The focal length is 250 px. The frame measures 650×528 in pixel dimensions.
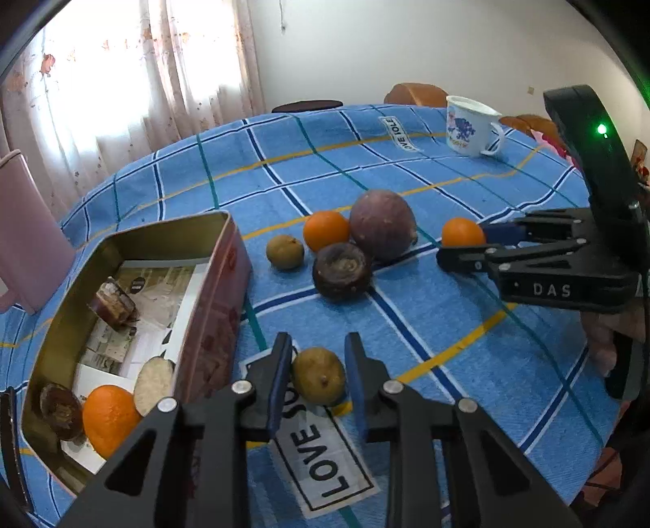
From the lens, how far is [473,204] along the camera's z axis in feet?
0.730

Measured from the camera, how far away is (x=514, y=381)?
0.338 ft

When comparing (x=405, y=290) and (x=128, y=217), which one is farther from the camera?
(x=128, y=217)

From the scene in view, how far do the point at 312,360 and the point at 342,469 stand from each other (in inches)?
2.24

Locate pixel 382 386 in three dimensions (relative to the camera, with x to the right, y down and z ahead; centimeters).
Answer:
(2.2, 3.7, 7.8)

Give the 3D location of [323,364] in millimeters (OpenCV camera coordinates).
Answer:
(2, 36, 99)

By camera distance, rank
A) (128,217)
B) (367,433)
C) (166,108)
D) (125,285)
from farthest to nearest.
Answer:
(166,108) > (128,217) > (125,285) > (367,433)

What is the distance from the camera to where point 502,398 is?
0.322 feet

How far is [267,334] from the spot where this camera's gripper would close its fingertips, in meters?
0.034

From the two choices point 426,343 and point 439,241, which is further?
point 439,241

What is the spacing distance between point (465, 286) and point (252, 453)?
17.1 centimetres

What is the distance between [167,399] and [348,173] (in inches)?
11.33

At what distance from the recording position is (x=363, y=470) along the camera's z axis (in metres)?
0.088

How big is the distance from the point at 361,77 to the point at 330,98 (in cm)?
37.3

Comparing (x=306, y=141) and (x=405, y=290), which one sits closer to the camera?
(x=405, y=290)

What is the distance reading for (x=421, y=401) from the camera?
0.068 meters

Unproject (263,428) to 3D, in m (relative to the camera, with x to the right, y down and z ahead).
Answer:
(-0.016, 0.045, 0.064)

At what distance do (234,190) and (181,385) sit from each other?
25.2 cm

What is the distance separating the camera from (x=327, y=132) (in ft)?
1.099

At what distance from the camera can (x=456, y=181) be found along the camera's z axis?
0.260m

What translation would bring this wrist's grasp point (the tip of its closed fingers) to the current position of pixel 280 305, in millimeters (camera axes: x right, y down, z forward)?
(-24, -17, 29)

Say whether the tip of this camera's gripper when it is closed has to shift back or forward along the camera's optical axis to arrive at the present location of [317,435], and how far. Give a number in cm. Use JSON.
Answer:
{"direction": "back", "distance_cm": 2.8}

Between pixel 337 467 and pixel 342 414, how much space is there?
1.09 inches

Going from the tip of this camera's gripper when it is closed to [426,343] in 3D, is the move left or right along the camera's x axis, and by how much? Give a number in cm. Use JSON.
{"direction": "right", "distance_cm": 6.3}

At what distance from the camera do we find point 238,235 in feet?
0.532

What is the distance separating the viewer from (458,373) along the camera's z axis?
0.379 ft

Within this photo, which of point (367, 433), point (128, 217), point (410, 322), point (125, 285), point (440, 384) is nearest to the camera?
point (367, 433)
